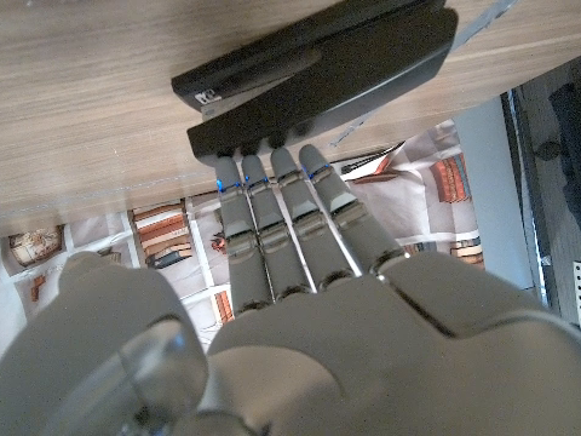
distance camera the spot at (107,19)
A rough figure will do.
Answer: It's 11 centimetres away.
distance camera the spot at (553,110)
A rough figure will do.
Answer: It's 153 centimetres away.
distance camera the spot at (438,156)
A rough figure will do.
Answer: It's 73 centimetres away.
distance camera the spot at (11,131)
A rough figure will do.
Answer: It's 17 centimetres away.
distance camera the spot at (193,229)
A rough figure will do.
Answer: It's 67 centimetres away.
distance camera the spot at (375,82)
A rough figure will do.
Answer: It's 15 centimetres away.
